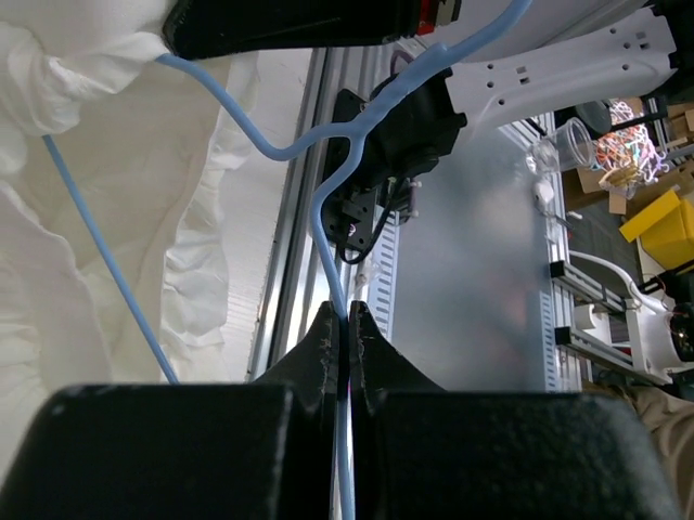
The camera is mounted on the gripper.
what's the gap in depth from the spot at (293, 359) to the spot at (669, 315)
about 750 mm

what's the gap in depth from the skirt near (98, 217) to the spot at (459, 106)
about 84 mm

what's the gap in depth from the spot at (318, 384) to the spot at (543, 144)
about 715 mm

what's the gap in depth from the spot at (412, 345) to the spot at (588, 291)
about 297 mm

